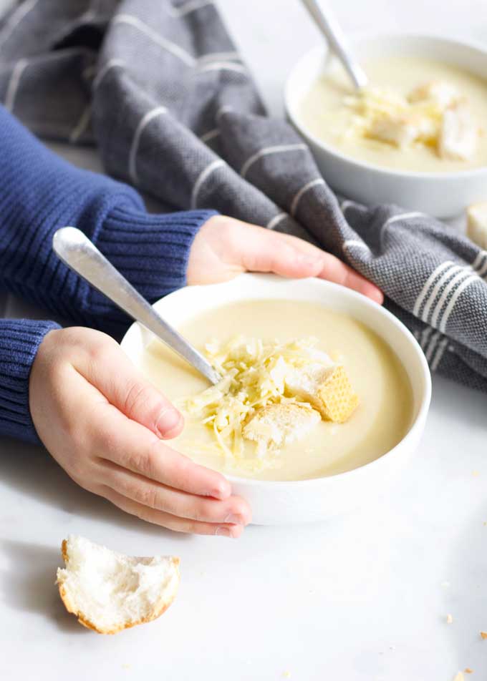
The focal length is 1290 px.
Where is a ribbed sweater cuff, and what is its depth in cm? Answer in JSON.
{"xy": [150, 246], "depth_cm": 70.8}
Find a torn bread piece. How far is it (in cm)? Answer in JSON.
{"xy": [114, 585], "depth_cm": 59.1}
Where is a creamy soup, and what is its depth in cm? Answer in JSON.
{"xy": [324, 438], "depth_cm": 61.4}
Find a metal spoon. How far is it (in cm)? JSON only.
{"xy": [122, 294], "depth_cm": 64.6}
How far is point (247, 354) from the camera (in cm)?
64.8
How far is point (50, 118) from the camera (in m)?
0.883
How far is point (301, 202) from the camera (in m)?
0.755
